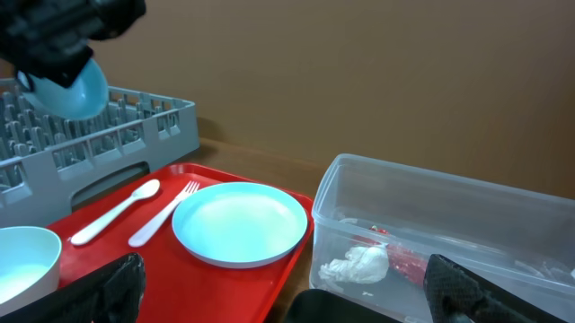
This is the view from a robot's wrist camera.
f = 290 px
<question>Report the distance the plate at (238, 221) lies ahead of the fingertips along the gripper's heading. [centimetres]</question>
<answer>27</answer>
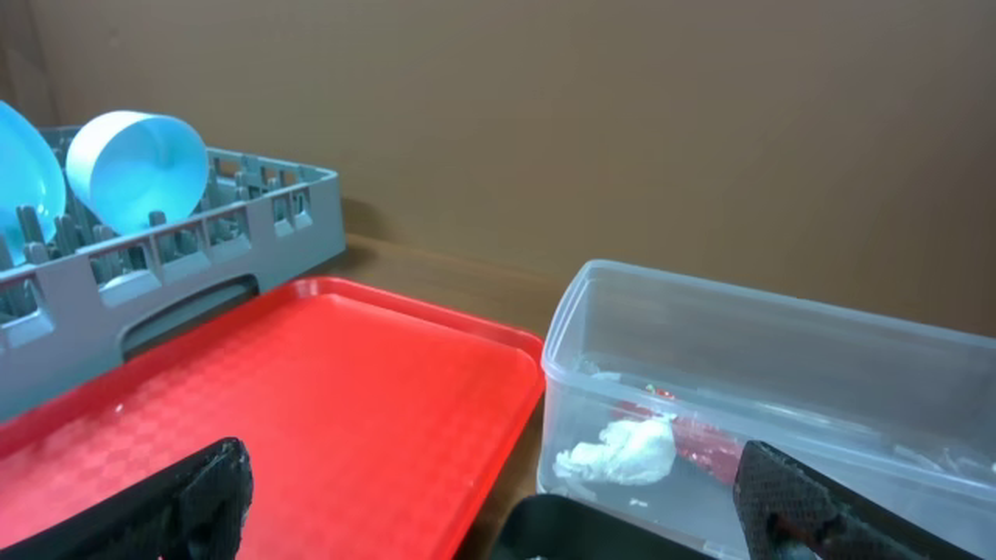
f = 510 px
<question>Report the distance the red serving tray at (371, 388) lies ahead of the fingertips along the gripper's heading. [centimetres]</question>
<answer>26</answer>
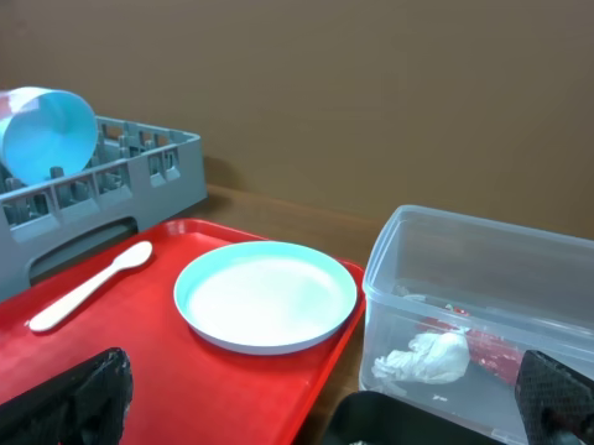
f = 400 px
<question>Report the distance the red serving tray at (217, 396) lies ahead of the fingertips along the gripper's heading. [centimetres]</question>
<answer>15</answer>
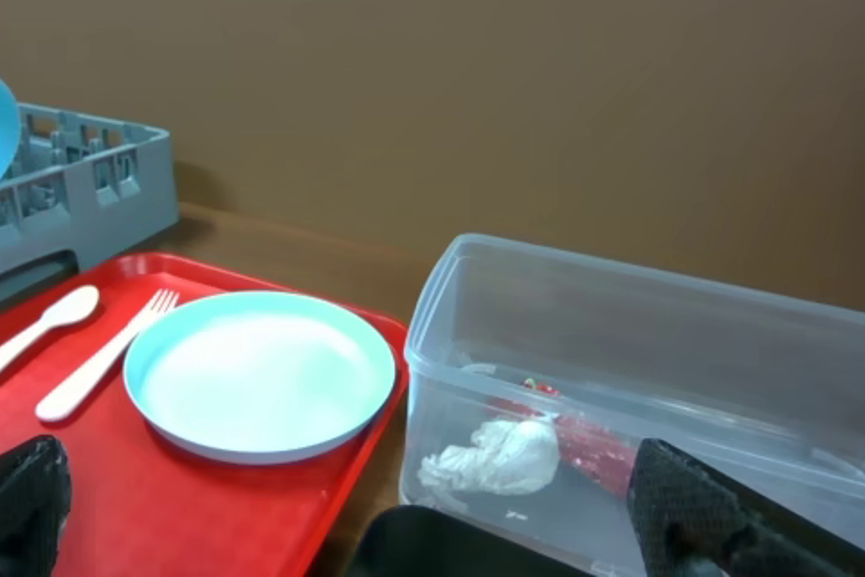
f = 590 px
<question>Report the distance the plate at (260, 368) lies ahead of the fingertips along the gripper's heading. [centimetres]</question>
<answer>27</answer>
